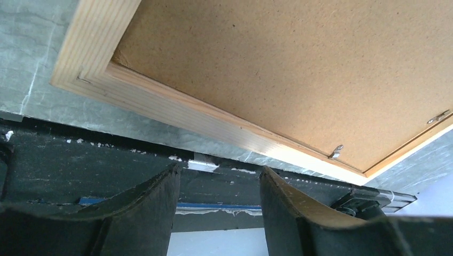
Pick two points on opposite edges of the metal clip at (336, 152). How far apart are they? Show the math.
Real span ≈ 1.8 cm
Endpoints: (332, 158), (342, 145)
Span in pixels = sqrt((342 - 332)^2 + (158 - 145)^2) = 16 px
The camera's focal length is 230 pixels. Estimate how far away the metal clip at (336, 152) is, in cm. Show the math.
Distance from the camera = focal length * real span / span in pixels = 230 * 1.8 / 16 = 25.9 cm
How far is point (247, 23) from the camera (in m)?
0.105
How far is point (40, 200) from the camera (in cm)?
15.4
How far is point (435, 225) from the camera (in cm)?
3.1
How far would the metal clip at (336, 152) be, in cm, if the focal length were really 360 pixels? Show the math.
Distance from the camera = focal length * real span / span in pixels = 360 * 1.8 / 16 = 40.5 cm
